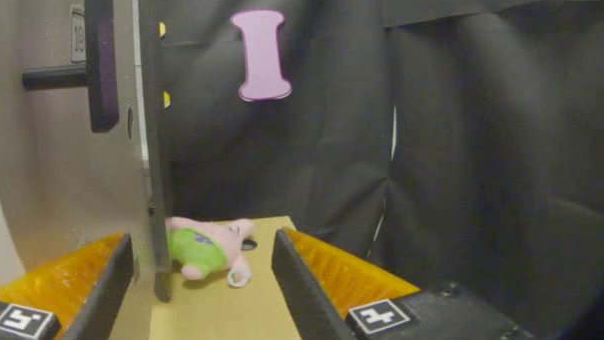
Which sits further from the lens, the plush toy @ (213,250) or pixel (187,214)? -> pixel (187,214)
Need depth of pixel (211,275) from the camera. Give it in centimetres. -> 67.5
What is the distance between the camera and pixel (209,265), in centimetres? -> 62.8
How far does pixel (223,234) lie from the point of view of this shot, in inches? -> 27.6
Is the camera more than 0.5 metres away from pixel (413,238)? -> yes
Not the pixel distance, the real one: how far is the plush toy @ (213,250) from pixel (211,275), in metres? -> 0.087
